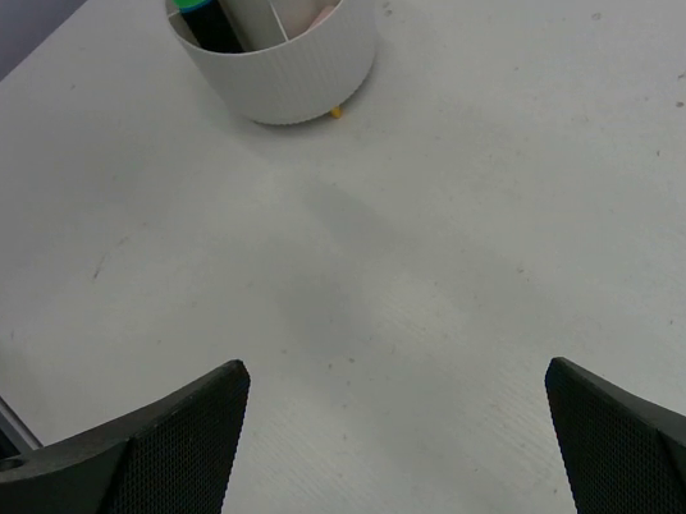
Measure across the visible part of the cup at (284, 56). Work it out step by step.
Real span: about 13.9 cm
Opposite edges: (191, 56), (374, 56)
Apparent span = 374 - 191 = 183 px
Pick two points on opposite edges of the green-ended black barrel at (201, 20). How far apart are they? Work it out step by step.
Real span: about 2.7 cm
Opposite edges: (188, 27), (223, 10)
Apparent span = sqrt((223 - 188)^2 + (27 - 10)^2) = 39 px
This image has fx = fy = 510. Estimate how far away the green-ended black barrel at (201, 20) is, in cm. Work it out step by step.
Depth = focal length * real span / apparent span = 510 * 2.7 / 39 = 35.3 cm
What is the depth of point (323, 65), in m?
0.361
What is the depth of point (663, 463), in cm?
8.6
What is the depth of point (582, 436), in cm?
12.4
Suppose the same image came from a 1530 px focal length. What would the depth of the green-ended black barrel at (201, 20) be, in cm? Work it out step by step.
Depth = focal length * real span / apparent span = 1530 * 2.7 / 39 = 105.9 cm
